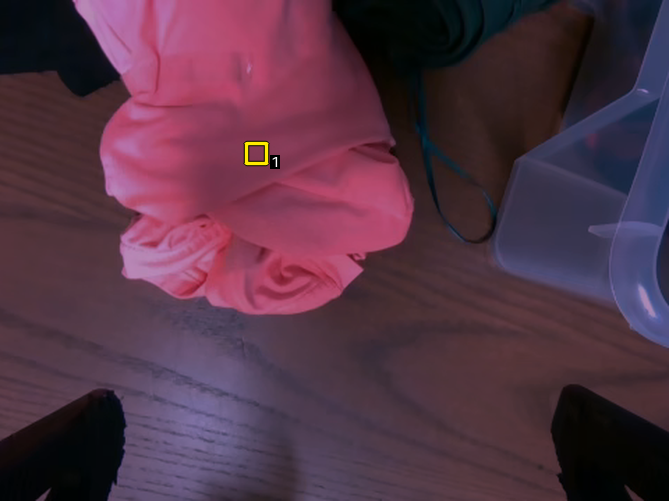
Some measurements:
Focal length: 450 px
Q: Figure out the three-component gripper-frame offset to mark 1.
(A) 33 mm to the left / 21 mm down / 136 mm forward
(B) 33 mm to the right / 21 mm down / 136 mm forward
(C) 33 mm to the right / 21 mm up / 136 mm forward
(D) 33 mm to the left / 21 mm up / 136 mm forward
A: (D) 33 mm to the left / 21 mm up / 136 mm forward
